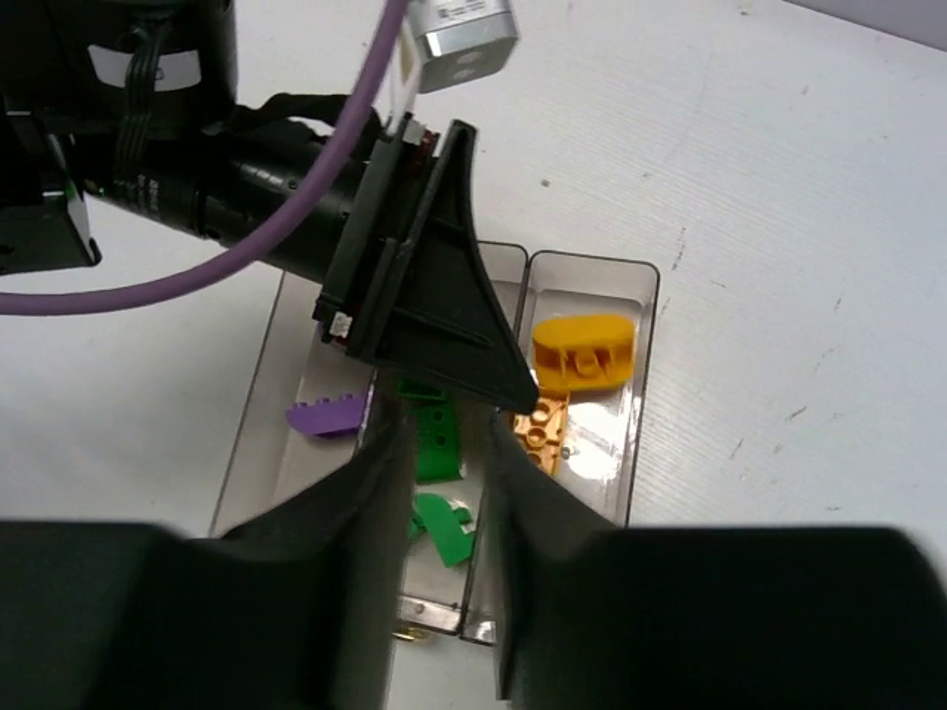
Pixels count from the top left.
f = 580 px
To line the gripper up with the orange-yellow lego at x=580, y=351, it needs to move 7 cm to the right.
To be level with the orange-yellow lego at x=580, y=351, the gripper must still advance 15 cm.
